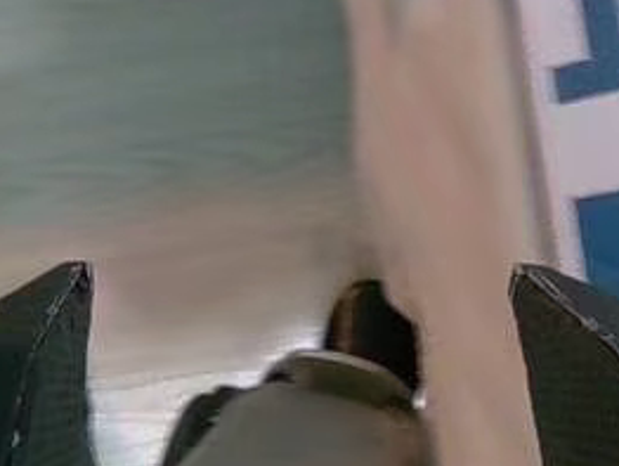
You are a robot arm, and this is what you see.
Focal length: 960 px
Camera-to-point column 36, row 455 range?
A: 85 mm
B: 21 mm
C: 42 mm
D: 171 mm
A: 85 mm
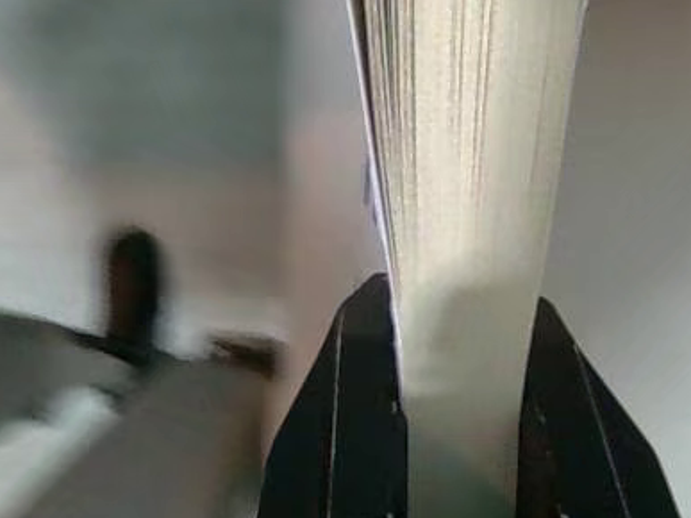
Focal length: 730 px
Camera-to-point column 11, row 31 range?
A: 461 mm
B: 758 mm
B: 758 mm
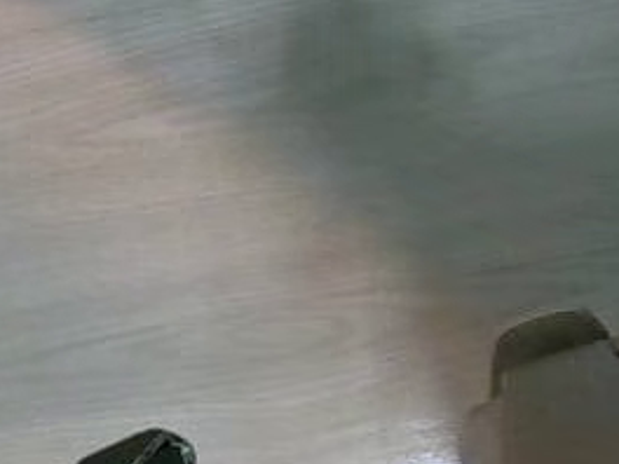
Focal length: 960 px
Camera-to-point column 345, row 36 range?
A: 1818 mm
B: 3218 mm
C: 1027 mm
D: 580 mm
D: 580 mm
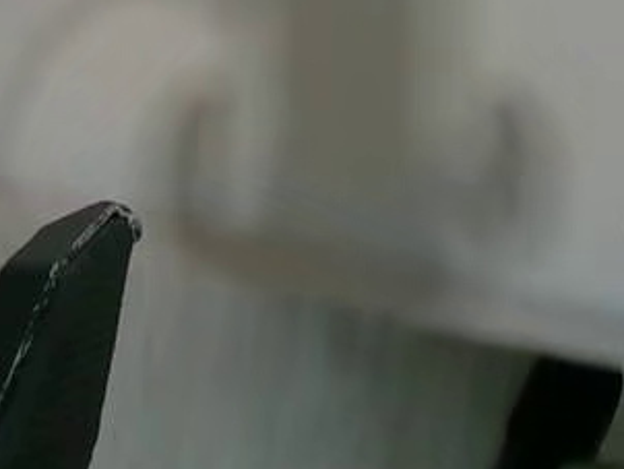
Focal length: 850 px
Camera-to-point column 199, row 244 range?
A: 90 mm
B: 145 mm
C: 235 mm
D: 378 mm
C: 235 mm
